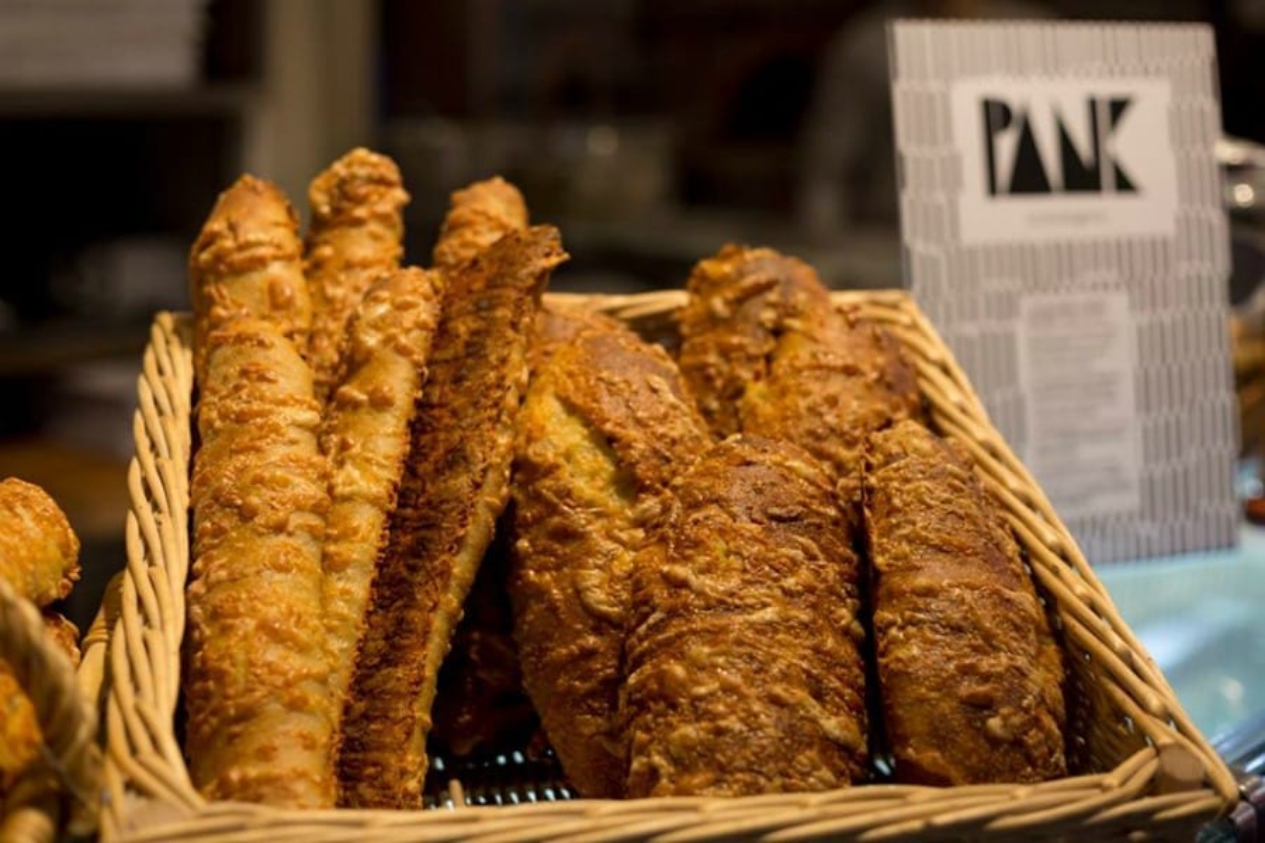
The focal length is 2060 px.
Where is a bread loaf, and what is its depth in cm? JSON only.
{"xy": [256, 575], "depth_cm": 75.8}
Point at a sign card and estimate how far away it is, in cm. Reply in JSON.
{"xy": [1080, 262], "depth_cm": 105.8}
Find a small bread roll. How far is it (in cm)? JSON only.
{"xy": [591, 530], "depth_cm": 81.6}
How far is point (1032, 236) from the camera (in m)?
1.04
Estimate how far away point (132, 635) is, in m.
0.74
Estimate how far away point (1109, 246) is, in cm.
106.6
